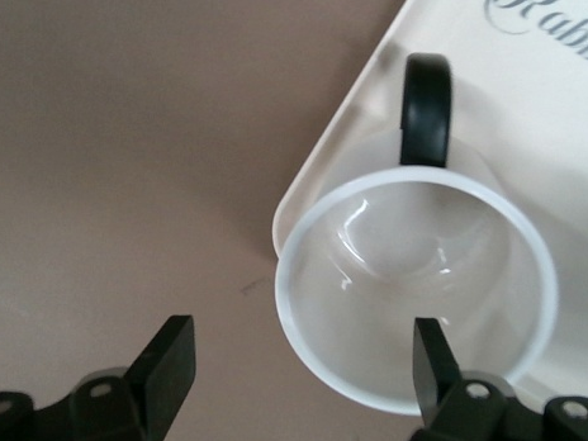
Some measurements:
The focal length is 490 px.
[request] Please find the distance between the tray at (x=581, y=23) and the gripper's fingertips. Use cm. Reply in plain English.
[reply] Measured at the fingertips, my distance to the tray at (x=581, y=23) is 17.8 cm.
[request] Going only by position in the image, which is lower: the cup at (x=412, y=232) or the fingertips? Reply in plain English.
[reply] The fingertips are lower in the image.
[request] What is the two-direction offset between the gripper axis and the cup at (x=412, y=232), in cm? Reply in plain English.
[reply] In gripper coordinates, pointing the fingers straight at the cup at (x=412, y=232) calls for a shift of 5.0 cm right and 2.2 cm up.
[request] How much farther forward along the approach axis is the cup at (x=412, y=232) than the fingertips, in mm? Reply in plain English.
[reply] The approach-axis offset between the TCP and the cup at (x=412, y=232) is 88 mm.
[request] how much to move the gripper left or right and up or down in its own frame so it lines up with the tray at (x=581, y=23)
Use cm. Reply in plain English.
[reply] The in-plane displacement from the gripper axis to the tray at (x=581, y=23) amounts to 11.8 cm right and 12.0 cm up.
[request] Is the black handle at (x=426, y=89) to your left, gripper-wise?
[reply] No.
